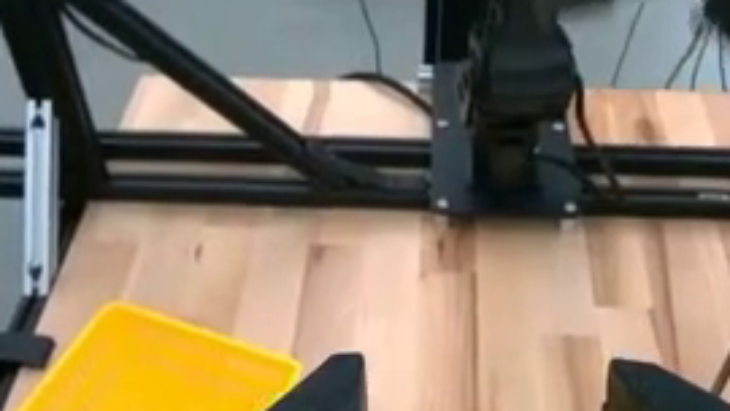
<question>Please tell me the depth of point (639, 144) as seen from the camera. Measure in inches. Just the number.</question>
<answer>30.9</answer>
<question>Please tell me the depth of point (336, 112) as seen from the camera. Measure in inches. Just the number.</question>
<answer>33.4</answer>
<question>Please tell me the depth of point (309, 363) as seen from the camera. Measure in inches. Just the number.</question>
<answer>25.2</answer>
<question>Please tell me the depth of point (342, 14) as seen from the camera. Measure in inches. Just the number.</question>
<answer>91.6</answer>
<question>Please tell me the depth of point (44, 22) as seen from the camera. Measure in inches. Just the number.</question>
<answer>25.6</answer>
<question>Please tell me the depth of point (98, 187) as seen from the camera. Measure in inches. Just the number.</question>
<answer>30.2</answer>
